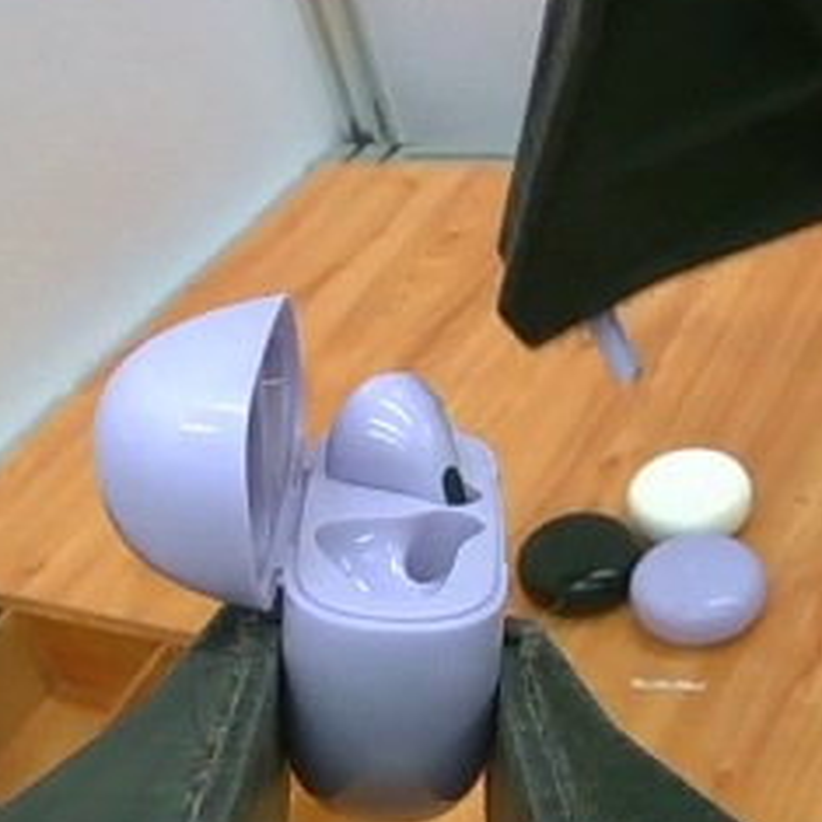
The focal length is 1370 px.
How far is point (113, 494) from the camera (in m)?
0.120
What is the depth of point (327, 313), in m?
0.778
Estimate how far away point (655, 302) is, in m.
0.694
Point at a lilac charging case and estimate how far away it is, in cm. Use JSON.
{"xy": [386, 582], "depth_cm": 12.2}
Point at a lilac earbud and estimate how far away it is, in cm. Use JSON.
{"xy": [393, 442], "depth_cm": 13.8}
